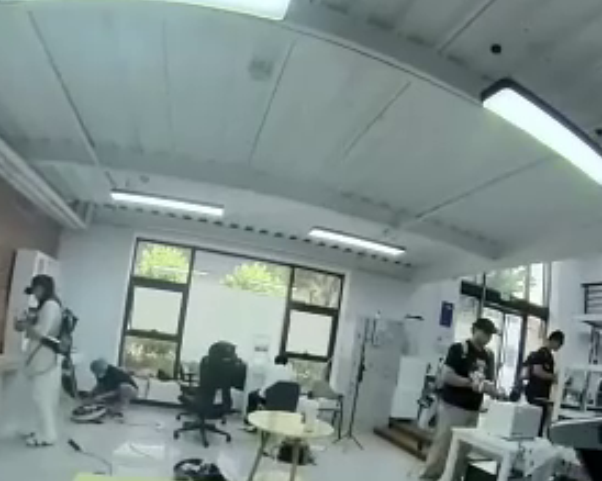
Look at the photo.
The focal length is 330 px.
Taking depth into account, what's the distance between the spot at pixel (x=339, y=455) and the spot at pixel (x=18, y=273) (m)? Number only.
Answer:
6.66
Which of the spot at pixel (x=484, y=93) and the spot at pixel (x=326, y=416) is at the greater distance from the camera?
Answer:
spot at pixel (x=326, y=416)
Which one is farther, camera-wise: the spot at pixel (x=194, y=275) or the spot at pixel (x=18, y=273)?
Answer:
spot at pixel (x=194, y=275)
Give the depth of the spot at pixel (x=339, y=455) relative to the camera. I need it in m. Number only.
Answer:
5.08
